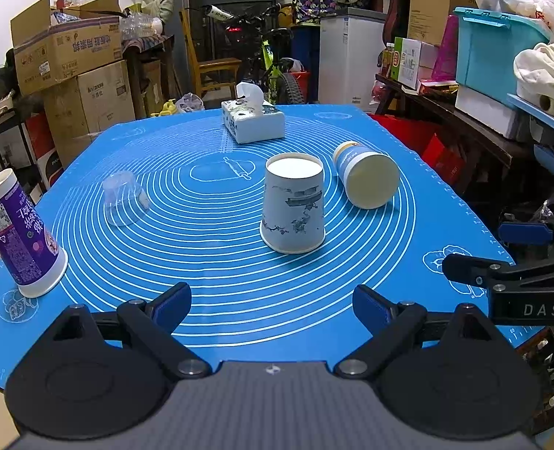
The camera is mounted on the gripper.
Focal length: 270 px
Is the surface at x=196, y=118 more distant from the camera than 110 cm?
No
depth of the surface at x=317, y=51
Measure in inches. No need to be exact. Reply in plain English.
The surface at x=317, y=51 lies at roughly 72 in from the camera.
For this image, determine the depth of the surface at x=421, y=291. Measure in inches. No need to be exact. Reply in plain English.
In camera coordinates, the surface at x=421, y=291 has a depth of 9 in.
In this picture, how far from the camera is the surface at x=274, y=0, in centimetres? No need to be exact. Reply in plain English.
Seen from the camera, the surface at x=274, y=0 lies at a depth of 226 cm.
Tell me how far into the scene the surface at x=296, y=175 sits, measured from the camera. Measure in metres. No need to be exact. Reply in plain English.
The distance between the lens and the surface at x=296, y=175 is 0.22 m.
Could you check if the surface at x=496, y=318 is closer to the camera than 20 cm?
Yes
